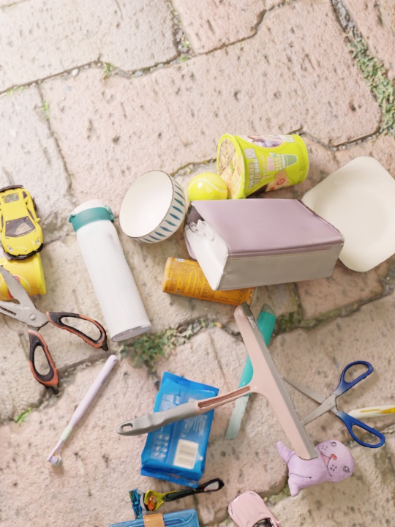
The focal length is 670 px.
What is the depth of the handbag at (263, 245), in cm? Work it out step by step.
Opposite edges: (187, 247), (343, 237)
Real span parallel to the image plane ~ 23.8 cm
Span in pixels = sqrt((343 - 187)**2 + (247 - 237)**2) = 156 px
Depth = focal length * real span / span in pixels = 670 * 23.8 / 156 = 102.2 cm
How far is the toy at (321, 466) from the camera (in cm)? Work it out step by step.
Opposite edges: (280, 455), (352, 455)
Real span parallel to the image plane ~ 10.8 cm
Span in pixels = 352 - 280 = 72 px
Depth = focal length * real span / span in pixels = 670 * 10.8 / 72 = 100.5 cm
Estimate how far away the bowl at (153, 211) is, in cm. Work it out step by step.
Opposite edges: (152, 170), (152, 243)
Real span parallel to the image plane ~ 11.6 cm
Span in pixels = 243 - 170 = 73 px
Depth = focal length * real span / span in pixels = 670 * 11.6 / 73 = 106.5 cm
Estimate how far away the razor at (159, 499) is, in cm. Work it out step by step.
Opposite edges: (133, 510), (221, 479)
Real span parallel to the image plane ~ 13.9 cm
Span in pixels = sqrt((221 - 133)**2 + (510 - 479)**2) = 93 px
Depth = focal length * real span / span in pixels = 670 * 13.9 / 93 = 100.1 cm
